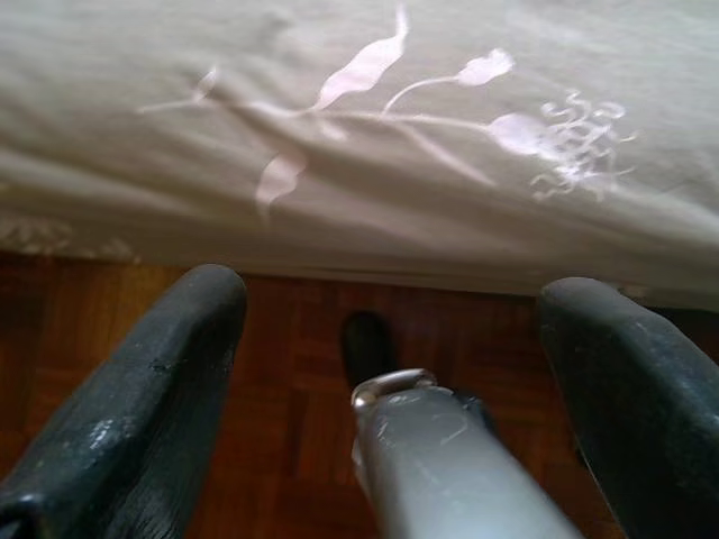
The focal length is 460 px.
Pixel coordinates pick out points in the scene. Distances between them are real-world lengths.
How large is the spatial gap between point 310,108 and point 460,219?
98 mm

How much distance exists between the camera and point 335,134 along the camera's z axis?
0.231m

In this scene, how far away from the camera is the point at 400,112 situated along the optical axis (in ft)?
0.748

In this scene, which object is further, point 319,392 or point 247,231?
point 319,392

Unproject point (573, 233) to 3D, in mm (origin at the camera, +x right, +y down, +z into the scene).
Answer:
(112, -21, 244)

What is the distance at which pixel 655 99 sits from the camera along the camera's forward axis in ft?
0.727

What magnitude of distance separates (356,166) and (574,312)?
167 millimetres

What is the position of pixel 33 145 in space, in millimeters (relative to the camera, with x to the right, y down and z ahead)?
(-184, -69, 243)

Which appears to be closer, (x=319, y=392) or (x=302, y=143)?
(x=302, y=143)

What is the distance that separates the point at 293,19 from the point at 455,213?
132 mm

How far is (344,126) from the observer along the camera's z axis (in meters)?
0.230

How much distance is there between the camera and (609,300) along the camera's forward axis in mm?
82

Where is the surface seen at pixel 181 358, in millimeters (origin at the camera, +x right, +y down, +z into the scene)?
(-27, 13, 66)

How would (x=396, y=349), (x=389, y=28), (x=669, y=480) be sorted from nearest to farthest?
(x=669, y=480) < (x=389, y=28) < (x=396, y=349)

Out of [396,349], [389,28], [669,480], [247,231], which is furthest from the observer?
[396,349]

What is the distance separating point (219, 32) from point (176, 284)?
19.5 centimetres

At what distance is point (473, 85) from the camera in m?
0.226

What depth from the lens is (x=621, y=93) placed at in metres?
0.223

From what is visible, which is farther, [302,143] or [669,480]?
[302,143]

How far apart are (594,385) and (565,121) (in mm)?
184

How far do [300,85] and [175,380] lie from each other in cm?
20.0

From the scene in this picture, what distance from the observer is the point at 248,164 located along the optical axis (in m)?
0.240

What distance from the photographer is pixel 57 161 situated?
0.809 feet
